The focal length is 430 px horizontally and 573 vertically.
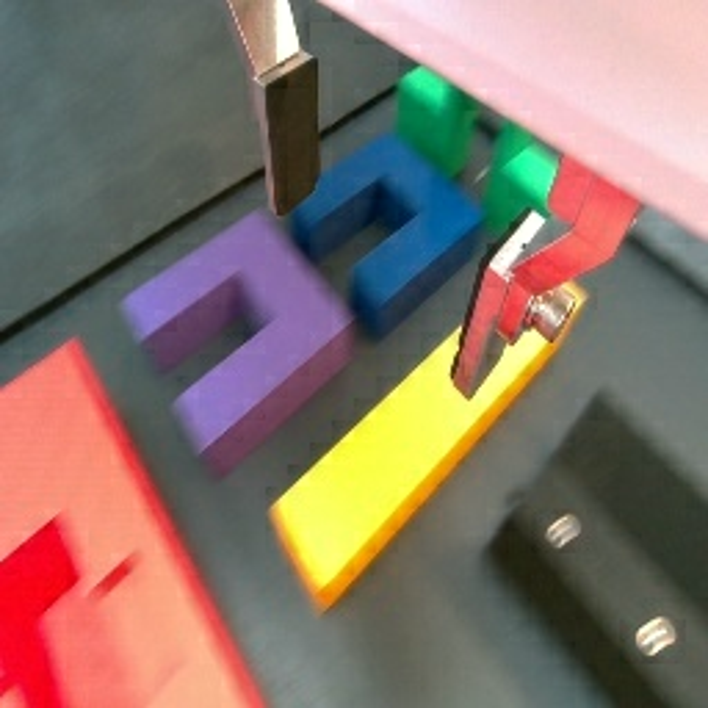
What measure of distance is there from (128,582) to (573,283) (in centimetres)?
31.4

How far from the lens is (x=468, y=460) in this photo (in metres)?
0.253

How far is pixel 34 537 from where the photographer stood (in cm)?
17.6

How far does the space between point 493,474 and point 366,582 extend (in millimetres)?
87

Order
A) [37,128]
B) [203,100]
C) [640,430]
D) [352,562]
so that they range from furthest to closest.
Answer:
[203,100]
[37,128]
[640,430]
[352,562]

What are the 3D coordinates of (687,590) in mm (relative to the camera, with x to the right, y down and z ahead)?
(169, 87, 212)

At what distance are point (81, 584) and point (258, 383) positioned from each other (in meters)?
0.114

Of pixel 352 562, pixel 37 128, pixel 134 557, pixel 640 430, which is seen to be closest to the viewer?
pixel 134 557

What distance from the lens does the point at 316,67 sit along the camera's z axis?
141 mm

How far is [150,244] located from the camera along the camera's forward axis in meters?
0.326

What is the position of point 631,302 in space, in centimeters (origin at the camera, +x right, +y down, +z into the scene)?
(20.7, -3.0, 31.1)

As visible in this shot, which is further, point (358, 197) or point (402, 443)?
point (358, 197)

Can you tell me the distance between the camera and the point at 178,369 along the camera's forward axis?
0.276 metres

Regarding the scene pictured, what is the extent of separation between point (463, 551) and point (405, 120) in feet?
0.886

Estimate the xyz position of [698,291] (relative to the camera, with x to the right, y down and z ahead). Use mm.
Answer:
(261, -36, 317)

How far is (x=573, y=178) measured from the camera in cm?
8.6

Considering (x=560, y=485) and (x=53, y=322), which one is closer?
(x=560, y=485)

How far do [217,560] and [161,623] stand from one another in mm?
59

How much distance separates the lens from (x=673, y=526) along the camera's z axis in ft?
0.704

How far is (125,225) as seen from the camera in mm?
310

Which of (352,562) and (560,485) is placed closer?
(352,562)

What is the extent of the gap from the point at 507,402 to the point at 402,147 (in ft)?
0.554

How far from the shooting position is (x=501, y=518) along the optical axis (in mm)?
238
